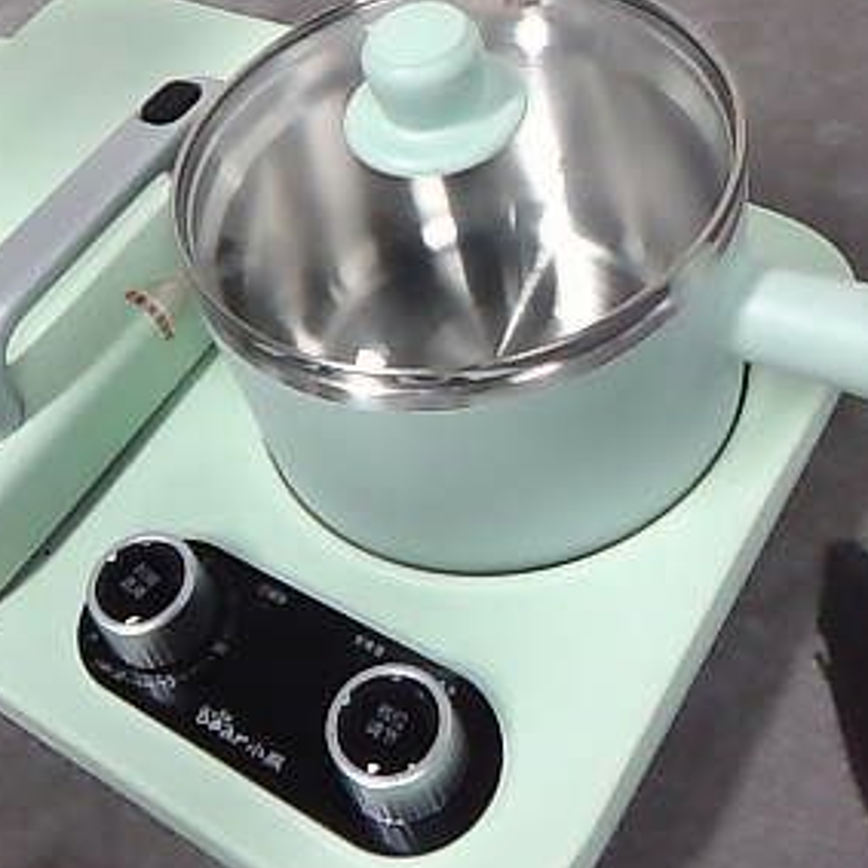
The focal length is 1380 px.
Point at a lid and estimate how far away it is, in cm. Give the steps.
Position in the image: (449, 197)
Edge pixels: (192, 266), (735, 103)
Apparent size = sqrt((735 - 192)**2 + (266 - 103)**2) = 567 px
Actual size ~ 15.1 cm
Distance from the camera = focal length * actual size / apparent size = 1380 * 15.1 / 567 = 36.8 cm
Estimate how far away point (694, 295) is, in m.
0.340
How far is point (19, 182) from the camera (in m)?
0.502
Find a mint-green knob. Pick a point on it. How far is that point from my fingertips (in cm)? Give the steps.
Where the fingertips would meet: at (357, 594), depth ~ 12.3 cm
Mint-green knob: at (440, 105), depth ~ 35.2 cm
Forward = object depth - fingertip depth = 35.2 - 12.3 = 22.9 cm
Right of the fingertips ~ 2.3 cm
Down from the fingertips ~ -7.0 cm
Total distance = sqrt(forward**2 + right**2 + down**2) = sqrt(22.9**2 + 2.3**2 + (-7.0)**2) = 24.1 cm
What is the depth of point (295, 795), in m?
0.360
